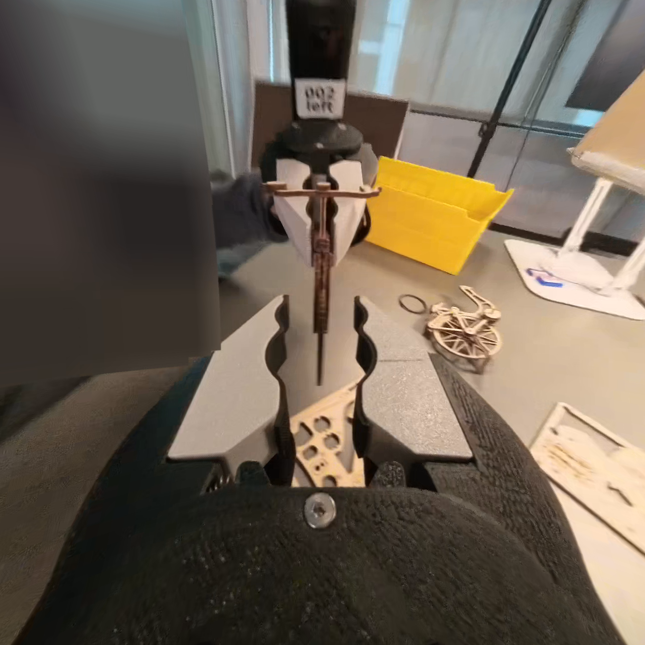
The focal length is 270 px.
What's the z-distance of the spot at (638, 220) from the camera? Around 191 cm.
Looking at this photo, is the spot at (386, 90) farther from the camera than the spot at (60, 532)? Yep
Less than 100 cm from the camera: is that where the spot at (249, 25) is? Nope
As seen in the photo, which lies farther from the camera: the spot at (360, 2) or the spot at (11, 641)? The spot at (360, 2), I'd say.
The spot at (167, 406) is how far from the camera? Maybe 8 cm.
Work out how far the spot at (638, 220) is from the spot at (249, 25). My estimate is 348 cm.
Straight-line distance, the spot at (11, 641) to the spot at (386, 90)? Close to 313 cm.
